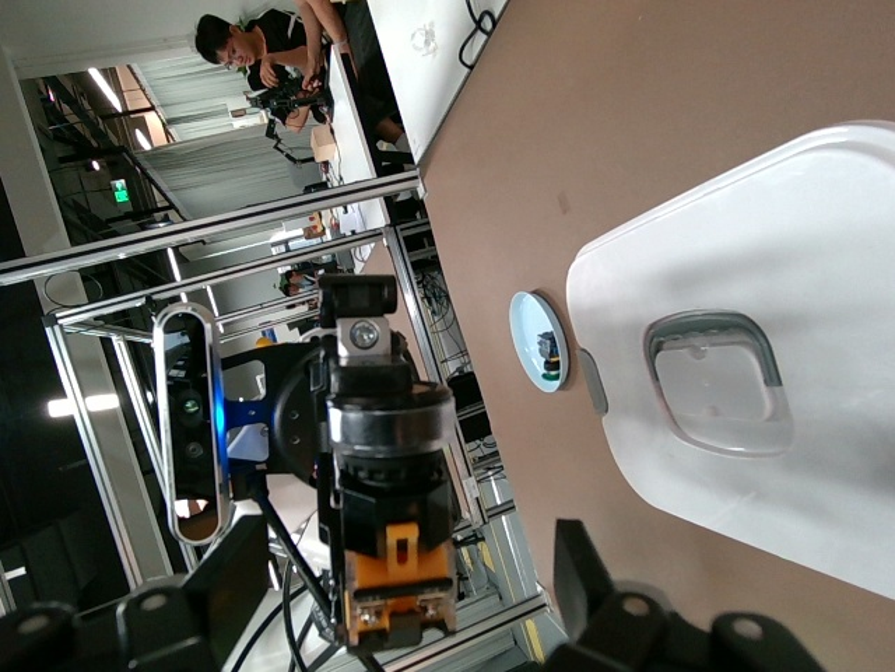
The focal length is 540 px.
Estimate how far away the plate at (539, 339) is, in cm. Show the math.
Physical span ≈ 17.6 cm
Opposite edges: (526, 293), (553, 390)
Apparent span = √((553 − 526)² + (390 − 293)²) = 101 px
Distance = focal length × physical span / apparent span = 540 × 17.6 / 101 = 94.1 cm
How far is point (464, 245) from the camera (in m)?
1.241
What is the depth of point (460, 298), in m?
1.383
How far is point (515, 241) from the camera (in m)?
0.969
